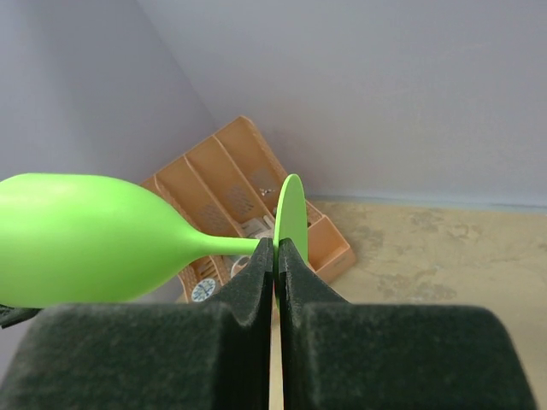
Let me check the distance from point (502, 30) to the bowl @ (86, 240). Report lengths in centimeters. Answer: 53.2 cm
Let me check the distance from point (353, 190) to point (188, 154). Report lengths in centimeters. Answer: 39.7 cm
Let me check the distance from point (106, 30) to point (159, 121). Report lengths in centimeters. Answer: 21.7 cm
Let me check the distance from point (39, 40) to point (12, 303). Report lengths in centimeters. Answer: 69.3 cm
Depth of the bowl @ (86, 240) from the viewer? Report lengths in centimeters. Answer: 15.9 cm
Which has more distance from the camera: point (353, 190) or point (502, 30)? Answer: Point (353, 190)
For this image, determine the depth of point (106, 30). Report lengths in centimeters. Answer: 72.2 cm
